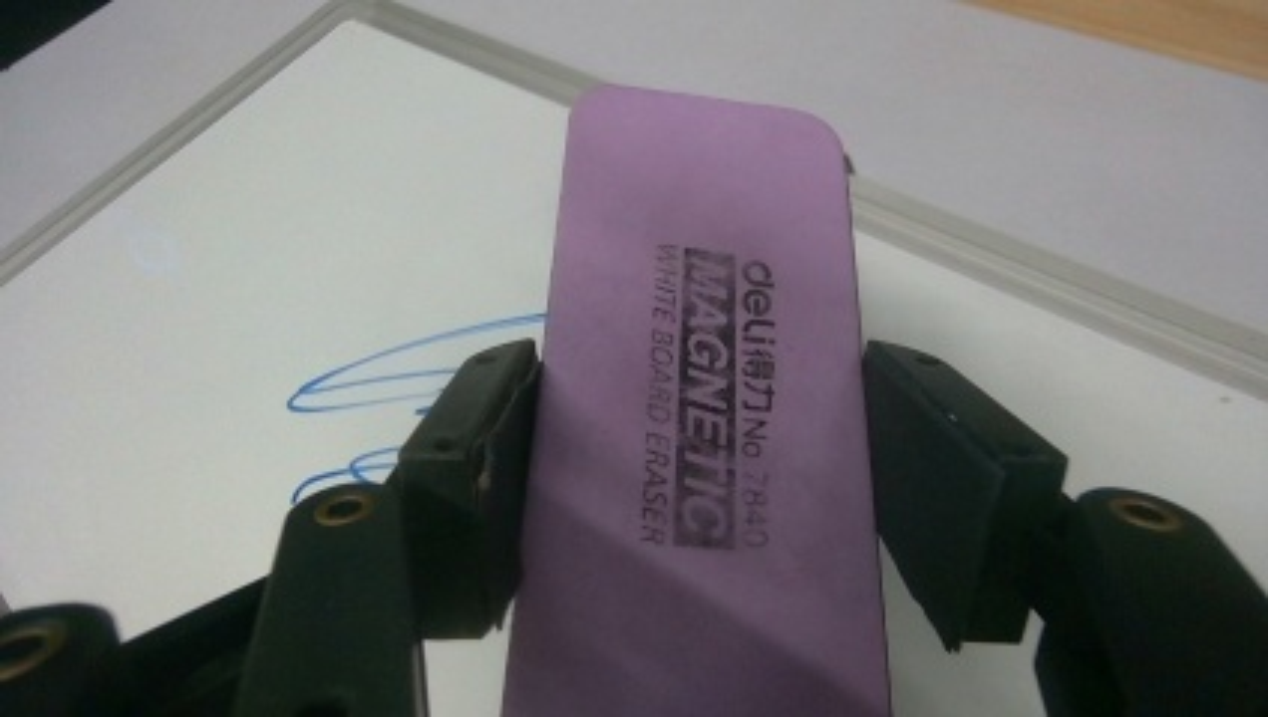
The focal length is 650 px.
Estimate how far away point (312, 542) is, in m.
0.060
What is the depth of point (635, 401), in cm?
8.8
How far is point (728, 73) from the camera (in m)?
0.254
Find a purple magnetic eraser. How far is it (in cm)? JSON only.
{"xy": [698, 607], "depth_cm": 7.9}
